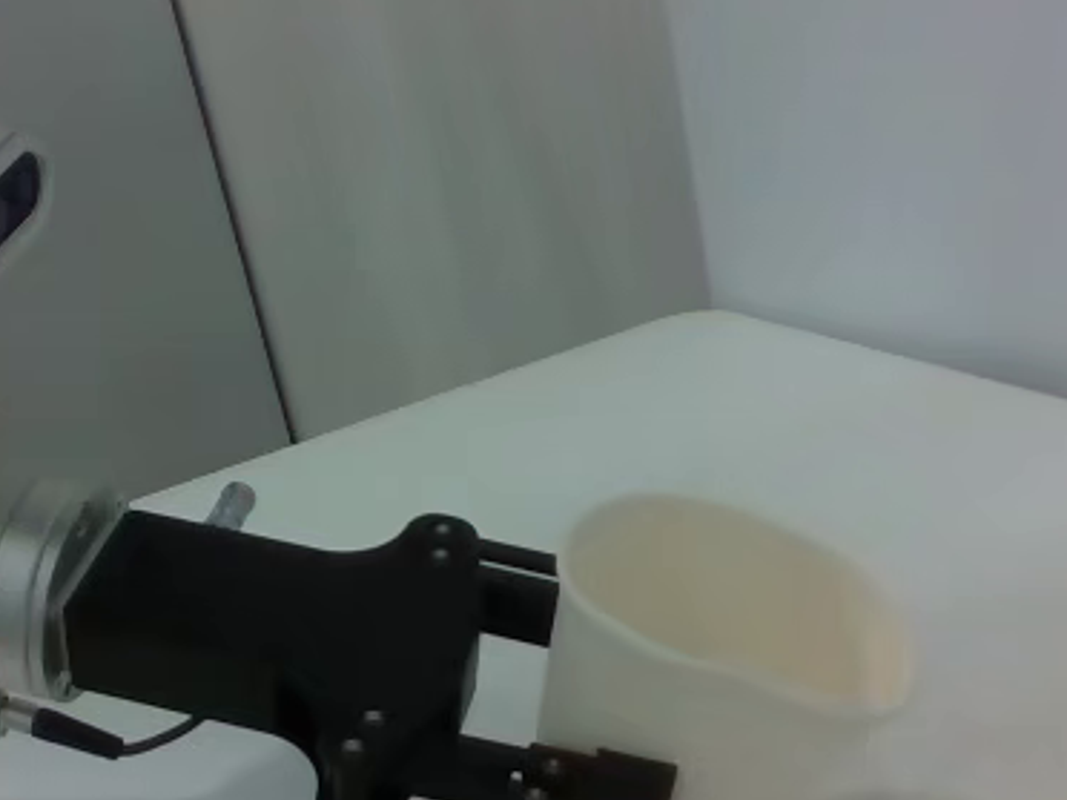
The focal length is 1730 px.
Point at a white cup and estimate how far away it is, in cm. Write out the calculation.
Pixel: (652, 672)
Edges: (546, 688), (871, 730)
Span in pixels = sqrt((871 - 546)**2 + (730 - 688)**2) = 328 px
Actual span ~ 7.4 cm
Distance from the camera = focal length * actual span / span in pixels = 1730 * 7.4 / 328 = 39.0 cm
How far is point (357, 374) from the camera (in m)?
1.696
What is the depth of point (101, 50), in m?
1.737
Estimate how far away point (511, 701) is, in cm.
56.1
